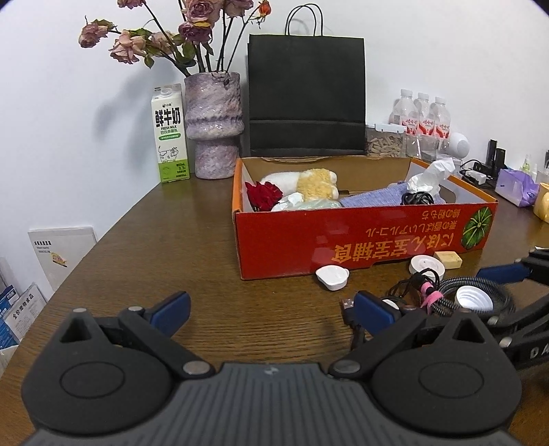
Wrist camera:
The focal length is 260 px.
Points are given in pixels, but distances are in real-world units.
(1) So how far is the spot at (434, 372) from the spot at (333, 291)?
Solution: 17.8 cm.
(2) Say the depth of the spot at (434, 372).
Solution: 4.8 cm.
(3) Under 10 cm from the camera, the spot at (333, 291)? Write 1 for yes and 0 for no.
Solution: 0
